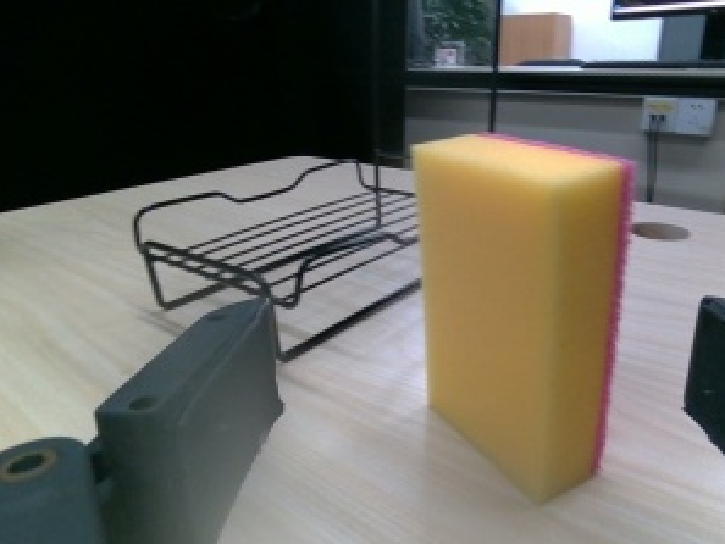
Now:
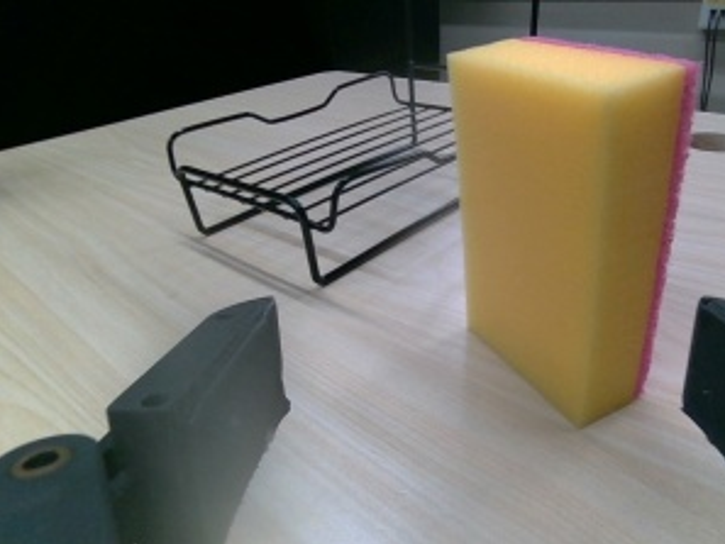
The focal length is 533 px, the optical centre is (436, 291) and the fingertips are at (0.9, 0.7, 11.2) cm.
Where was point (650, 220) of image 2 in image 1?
[598, 299]
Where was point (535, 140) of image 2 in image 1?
[492, 224]
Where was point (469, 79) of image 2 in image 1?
[432, 168]
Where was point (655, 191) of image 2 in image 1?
[602, 273]
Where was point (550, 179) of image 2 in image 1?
[506, 260]
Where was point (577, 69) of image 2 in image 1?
[529, 163]
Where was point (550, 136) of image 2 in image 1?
[506, 221]
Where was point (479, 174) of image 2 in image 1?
[441, 254]
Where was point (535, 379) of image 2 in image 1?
[495, 455]
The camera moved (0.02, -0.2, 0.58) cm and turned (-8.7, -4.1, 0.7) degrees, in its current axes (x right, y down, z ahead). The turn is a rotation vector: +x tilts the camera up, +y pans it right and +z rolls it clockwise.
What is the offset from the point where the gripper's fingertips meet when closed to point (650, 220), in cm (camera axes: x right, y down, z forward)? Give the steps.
In image 1: (598, 299)
Lens distortion: small
Without the rotation = (598, 299) rotated by (8.7, 4.1, -0.7) degrees = (642, 214)
Shift in x = 642 - 650 = -8 px, too small to triangulate
Depth ≈ 14.2 cm
Right of the camera = (x - centre x) × depth / focal length = (650 - 436) × 14.2 / 533 = 5.7 cm
Down from the camera = (y - centre y) × depth / focal length = (220 - 291) × 14.2 / 533 = -1.9 cm
Offset = (right, down, depth) - fingertips = (5.7, -1.9, 14.2) - (0.9, 0.7, 11.2) = (4.8, -2.6, 3.0) cm
Between the fingers? no
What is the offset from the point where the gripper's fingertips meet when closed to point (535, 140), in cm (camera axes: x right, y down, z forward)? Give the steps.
In image 1: (492, 224)
Lens distortion: small
Without the rotation = (492, 224) rotated by (8.7, 4.1, -0.7) degrees = (532, 137)
Shift in x = 532 - 535 = -3 px, too small to triangulate
Depth ≈ 14.3 cm
Right of the camera = (x - centre x) × depth / focal length = (535 - 436) × 14.3 / 533 = 2.7 cm
Down from the camera = (y - centre y) × depth / focal length = (140 - 291) × 14.3 / 533 = -4.1 cm
Offset = (right, down, depth) - fingertips = (2.7, -4.1, 14.3) - (0.9, 0.7, 11.2) = (1.8, -4.8, 3.1) cm
Between the fingers? no
